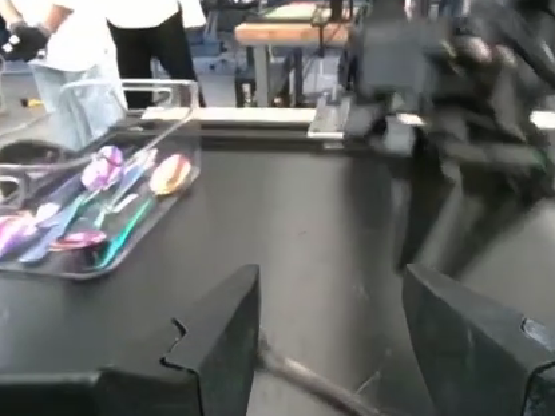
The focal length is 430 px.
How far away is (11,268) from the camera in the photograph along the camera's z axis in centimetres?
37.5

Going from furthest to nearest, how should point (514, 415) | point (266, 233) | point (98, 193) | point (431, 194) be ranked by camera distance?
point (98, 193) → point (266, 233) → point (431, 194) → point (514, 415)

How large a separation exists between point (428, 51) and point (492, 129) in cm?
5.2

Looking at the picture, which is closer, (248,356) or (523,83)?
(248,356)

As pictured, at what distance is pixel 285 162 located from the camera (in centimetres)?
54.6

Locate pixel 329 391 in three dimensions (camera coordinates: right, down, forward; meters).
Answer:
(0.031, 0.108, 0.253)

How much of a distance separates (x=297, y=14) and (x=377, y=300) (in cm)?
187.5

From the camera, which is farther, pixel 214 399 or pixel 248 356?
pixel 248 356

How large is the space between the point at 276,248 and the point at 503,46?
241 mm

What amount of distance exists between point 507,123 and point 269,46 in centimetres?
170.5

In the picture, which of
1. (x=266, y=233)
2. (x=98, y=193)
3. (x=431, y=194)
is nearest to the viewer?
(x=431, y=194)

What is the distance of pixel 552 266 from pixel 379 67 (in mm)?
241

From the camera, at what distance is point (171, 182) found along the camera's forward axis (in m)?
0.48

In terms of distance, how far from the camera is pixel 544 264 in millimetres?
345

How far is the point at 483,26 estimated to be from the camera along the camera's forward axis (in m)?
0.20

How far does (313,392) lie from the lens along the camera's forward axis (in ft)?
0.83

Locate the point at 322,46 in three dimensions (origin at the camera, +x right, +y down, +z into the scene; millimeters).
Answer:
(184, -649, 1731)

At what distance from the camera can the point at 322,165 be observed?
1.761 ft

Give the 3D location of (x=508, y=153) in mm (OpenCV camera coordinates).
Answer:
(113, -27, 206)

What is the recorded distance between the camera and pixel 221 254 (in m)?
0.38

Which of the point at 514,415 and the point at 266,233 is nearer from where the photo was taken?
the point at 514,415

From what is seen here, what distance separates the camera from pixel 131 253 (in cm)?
39.1

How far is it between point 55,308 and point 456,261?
287 millimetres
